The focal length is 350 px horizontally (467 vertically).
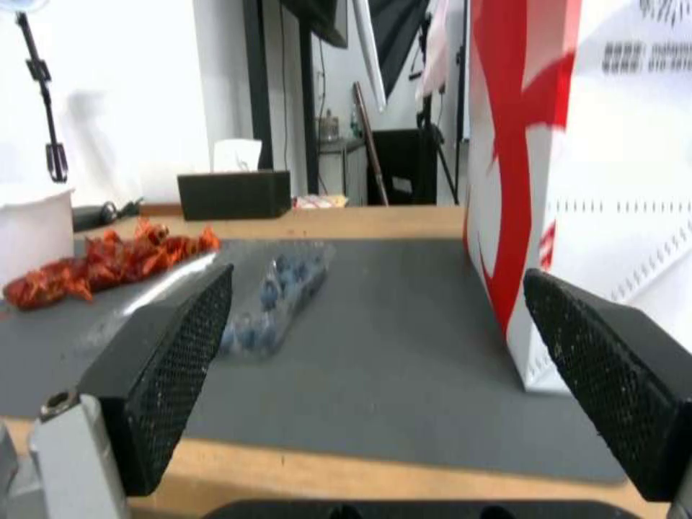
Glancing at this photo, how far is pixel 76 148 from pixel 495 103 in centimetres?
104.5

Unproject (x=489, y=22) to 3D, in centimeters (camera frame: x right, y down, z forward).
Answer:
(11.6, -14.7, 28.1)

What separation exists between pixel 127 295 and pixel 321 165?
1480 mm

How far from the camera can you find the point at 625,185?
7.78 inches

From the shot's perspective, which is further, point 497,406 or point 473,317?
point 473,317

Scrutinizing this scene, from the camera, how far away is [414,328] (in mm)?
323

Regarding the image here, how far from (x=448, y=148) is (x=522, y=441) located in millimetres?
2370

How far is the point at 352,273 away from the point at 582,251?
0.274 meters

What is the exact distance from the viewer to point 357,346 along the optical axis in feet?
0.989

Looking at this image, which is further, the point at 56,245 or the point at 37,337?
the point at 56,245

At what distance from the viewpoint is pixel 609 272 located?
20.9cm

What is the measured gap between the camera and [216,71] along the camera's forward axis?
896mm

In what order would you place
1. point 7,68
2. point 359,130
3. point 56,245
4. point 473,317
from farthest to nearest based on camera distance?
point 359,130
point 7,68
point 56,245
point 473,317

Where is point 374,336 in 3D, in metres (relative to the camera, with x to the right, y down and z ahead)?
(0.024, 0.049, 0.314)

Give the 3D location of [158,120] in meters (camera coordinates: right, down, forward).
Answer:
(-0.454, -0.260, 0.832)

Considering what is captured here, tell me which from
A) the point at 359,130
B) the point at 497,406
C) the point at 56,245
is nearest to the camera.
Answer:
the point at 497,406

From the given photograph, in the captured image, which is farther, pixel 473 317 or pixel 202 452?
pixel 473 317

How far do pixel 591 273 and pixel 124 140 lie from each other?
3.316ft

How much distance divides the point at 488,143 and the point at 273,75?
0.953 m

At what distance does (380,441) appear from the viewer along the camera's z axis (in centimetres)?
20.8

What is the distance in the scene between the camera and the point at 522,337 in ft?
0.776

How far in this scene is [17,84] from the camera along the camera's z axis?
0.880 m

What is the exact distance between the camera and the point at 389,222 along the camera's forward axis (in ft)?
2.229
